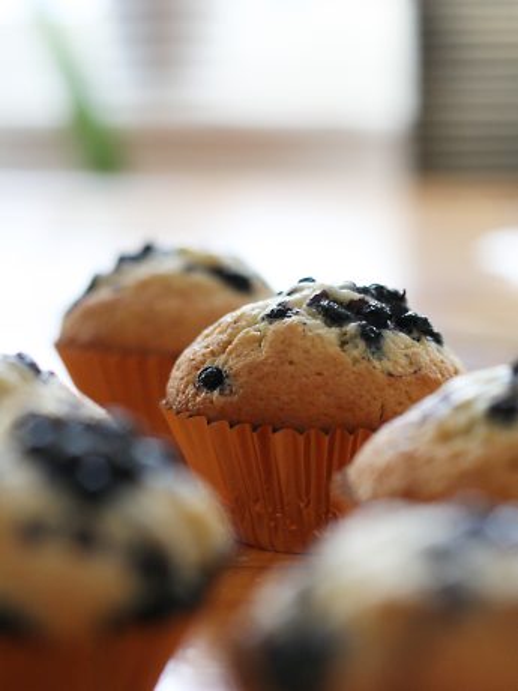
Quick one: depth of the pleated paper liner near (269,476)? Answer in mm.
518 mm

Quick one: depth of the blueberry muffin near (298,398)? Answer in mm.
503 mm

Estimate the real-world distance between the blueberry muffin near (298,398) and the pleated paper liner near (269,476). Answer in mm.
25 mm

Depth reading at the surface at (332,347)? Answer in mm.
505 mm

The surface at (367,299) vs the surface at (26,531), which is nearer the lens?
the surface at (26,531)

From the camera, how far is the surface at (488,422)? Answer in mm.
434 mm

Please compute the straight-line distance between the surface at (332,347) and the surface at (26,531). Answer in mm.
143 mm

